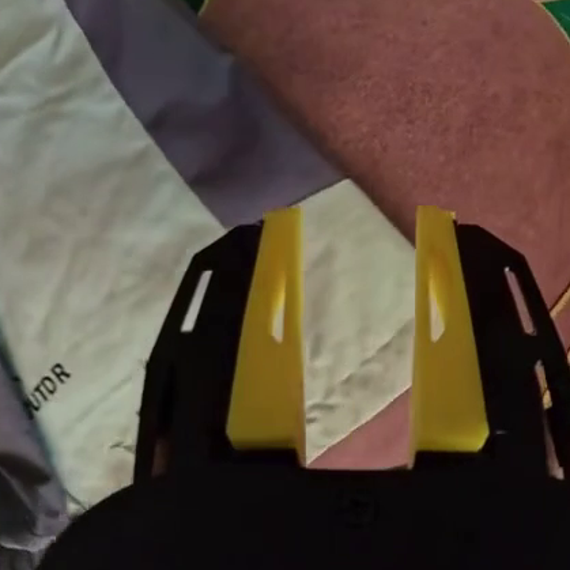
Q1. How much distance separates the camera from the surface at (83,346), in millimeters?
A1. I'd say 278 mm.

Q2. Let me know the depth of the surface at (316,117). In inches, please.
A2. 10.8 in.

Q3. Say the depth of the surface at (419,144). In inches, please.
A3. Its depth is about 10.8 in.

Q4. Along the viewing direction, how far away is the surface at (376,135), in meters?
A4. That's 0.274 m.

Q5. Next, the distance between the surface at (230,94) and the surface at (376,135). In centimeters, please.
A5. It comes to 11.7 cm.

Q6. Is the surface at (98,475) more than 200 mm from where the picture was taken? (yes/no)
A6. yes

